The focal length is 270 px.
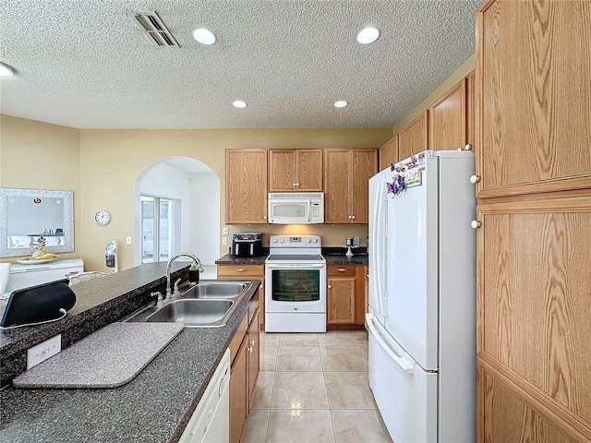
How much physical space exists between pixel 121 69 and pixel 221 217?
86.3 inches

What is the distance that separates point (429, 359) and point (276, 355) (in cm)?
190

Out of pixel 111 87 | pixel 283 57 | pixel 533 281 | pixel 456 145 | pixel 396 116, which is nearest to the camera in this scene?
pixel 533 281

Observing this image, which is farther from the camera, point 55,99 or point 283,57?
point 55,99

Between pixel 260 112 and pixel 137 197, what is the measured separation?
236cm

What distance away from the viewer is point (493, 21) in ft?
3.71

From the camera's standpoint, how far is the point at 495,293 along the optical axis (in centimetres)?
114

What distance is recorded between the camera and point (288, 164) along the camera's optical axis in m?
3.75

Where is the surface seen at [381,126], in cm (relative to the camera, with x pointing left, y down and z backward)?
(-126, -138, -400)

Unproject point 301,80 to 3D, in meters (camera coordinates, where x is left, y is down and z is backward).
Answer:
(-0.06, -1.36, -2.64)

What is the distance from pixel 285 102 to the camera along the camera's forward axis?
314 centimetres

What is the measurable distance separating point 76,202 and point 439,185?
483cm

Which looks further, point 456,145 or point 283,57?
point 283,57

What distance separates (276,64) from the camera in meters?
2.35

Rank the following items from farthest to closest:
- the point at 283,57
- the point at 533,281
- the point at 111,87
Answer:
1. the point at 111,87
2. the point at 283,57
3. the point at 533,281

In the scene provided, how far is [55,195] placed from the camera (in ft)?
12.8

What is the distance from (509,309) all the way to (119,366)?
4.75 ft

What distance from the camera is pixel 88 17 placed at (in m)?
1.82

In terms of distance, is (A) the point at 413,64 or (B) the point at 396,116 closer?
(A) the point at 413,64

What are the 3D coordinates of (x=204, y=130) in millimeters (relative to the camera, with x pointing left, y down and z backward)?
(1355, -1355, -4074)

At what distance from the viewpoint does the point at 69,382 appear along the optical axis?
0.84m

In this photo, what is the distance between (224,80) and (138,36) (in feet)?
2.59

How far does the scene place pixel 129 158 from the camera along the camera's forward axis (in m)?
4.11
